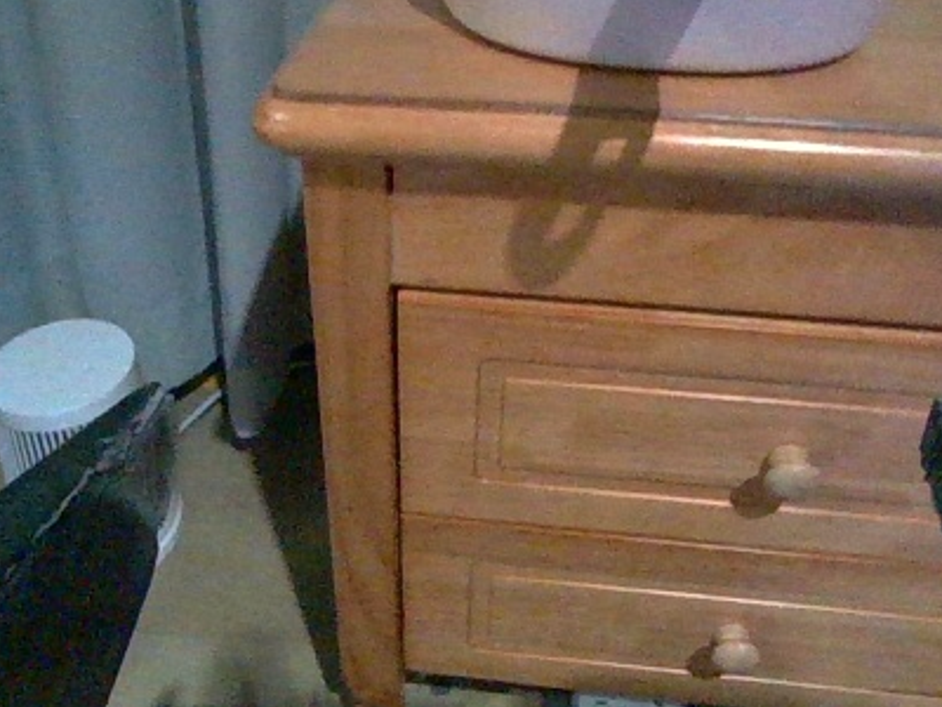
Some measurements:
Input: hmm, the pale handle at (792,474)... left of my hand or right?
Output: right
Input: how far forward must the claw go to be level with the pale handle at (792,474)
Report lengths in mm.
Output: 237 millimetres
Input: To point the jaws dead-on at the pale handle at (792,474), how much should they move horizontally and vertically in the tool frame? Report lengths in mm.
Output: right: 141 millimetres / down: 243 millimetres
